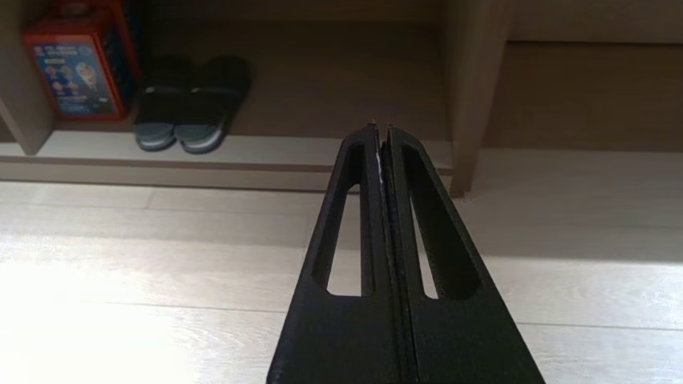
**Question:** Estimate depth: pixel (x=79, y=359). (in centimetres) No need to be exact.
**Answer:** 78 cm.

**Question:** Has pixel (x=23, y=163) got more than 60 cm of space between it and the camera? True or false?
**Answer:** True.

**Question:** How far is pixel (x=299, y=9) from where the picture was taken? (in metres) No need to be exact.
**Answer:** 1.23 m.

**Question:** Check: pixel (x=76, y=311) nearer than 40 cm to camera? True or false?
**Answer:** False.

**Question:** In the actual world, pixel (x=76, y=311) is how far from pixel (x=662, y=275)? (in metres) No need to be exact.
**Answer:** 0.95 m.

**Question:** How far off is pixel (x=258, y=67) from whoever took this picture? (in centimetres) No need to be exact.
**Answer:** 113 cm.

